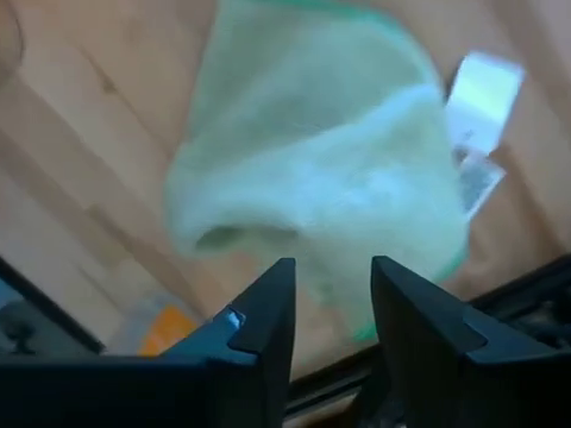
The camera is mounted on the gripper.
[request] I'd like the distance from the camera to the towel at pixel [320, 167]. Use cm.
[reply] About 16.8 cm.
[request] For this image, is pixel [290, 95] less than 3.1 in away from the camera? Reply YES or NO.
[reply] NO.
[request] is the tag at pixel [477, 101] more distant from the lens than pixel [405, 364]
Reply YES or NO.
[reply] YES.
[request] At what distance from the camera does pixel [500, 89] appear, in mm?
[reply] Pixel [500, 89] sits about 213 mm away.
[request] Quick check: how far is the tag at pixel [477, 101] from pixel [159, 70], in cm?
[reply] Looks like 19.3 cm.
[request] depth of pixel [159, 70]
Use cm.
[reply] Estimated at 24.3 cm.
